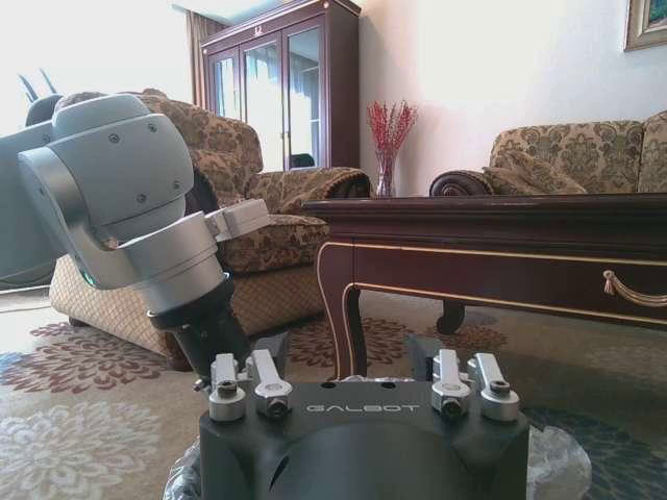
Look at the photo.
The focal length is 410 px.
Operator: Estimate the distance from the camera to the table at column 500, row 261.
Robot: approximately 0.74 m
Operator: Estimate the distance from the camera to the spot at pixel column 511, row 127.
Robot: approximately 2.62 m
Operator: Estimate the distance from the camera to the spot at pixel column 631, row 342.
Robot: approximately 1.43 m
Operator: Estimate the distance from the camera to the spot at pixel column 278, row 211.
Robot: approximately 1.84 m
